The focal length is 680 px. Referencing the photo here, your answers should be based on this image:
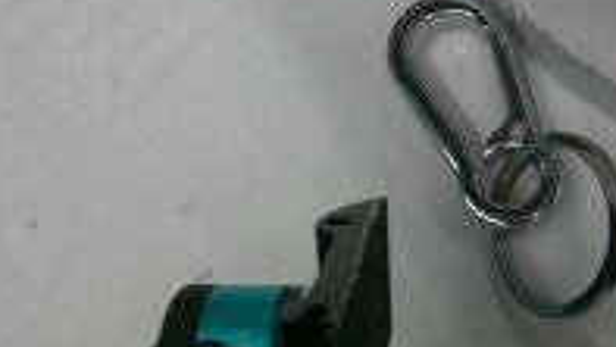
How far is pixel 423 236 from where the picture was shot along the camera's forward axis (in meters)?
0.122

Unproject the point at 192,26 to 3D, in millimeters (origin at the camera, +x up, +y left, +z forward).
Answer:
(31, 24, 157)

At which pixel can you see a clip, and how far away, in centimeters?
(458, 89), 12.6 centimeters

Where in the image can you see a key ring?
[555,229]

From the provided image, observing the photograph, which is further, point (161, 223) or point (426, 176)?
point (161, 223)

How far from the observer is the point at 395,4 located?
137mm

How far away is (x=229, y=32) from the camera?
152 mm

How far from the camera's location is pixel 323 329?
2.73 inches

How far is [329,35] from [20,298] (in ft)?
0.282

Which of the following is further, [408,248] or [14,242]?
[14,242]

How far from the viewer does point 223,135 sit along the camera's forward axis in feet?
0.478

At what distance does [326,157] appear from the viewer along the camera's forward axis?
0.134 metres

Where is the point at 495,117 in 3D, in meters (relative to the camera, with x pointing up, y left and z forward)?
(0.010, -0.034, 0.121)

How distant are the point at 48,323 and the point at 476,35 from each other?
10.5cm

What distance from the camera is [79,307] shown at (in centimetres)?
15.0

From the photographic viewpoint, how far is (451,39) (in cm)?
12.9

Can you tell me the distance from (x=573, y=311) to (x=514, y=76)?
0.142 ft

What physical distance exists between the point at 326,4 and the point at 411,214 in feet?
0.159
